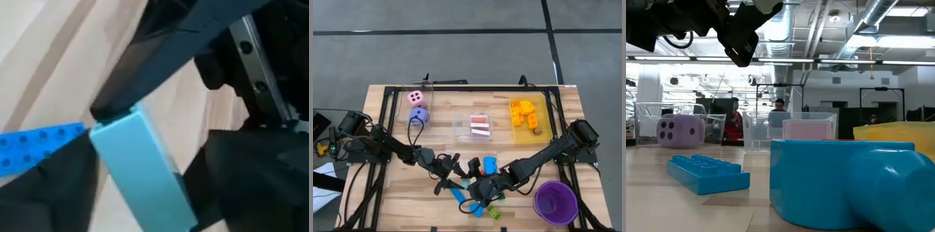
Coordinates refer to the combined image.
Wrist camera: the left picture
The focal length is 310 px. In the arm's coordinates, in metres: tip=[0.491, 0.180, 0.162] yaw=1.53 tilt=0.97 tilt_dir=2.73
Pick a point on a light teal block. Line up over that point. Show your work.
Light teal block: pixel (145, 172)
Going straight down, the gripper lands at: (39, 208)
Error right in the picture ~ -0.011 m (measured in the arm's xy plane; from this camera angle, the point appears right of the landing spot)
Error up in the picture ~ -0.015 m (measured in the arm's xy plane; from this camera angle, the point appears above the landing spot)
Picture right, in the arm's axes = (cos(yaw), sin(yaw)) = (cos(1.53), sin(1.53)) = (0.041, 0.999)
Picture up, in the arm's axes = (-sin(yaw), cos(yaw)) = (-0.999, 0.041)
Move = error right * picture right + error up * picture up = -0.011 * (0.041, 0.999) + (-0.015) * (-0.999, 0.041) = (0.015, -0.012) m
Goal = tip + move = (0.491, 0.180) + (0.015, -0.012) = (0.506, 0.168) m
Distance to move = sqrt(0.015**2 + (-0.012)**2) = 0.019 m
Already lined up (within 0.02 m)? 0.019 < 0.02, so yes
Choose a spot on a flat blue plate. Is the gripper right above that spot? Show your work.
Flat blue plate: pixel (18, 151)
Going straight down, the gripper lands at: (39, 208)
Error right in the picture ~ -0.025 m
Error up in the picture ~ 0.039 m
Picture right, in the arm's axes = (cos(yaw), sin(yaw)) = (cos(1.53), sin(1.53)) = (0.041, 0.999)
Picture up, in the arm's axes = (-sin(yaw), cos(yaw)) = (-0.999, 0.041)
Move = error right * picture right + error up * picture up = -0.025 * (0.041, 0.999) + 0.039 * (-0.999, 0.041) = (-0.040, -0.023) m
Goal = tip + move = (0.491, 0.180) + (-0.040, -0.023) = (0.451, 0.157) m
Distance to move = sqrt((-0.040)**2 + (-0.023)**2) = 0.046 m
Lined up (within 0.02 m)? 0.046 >= 0.02, so no
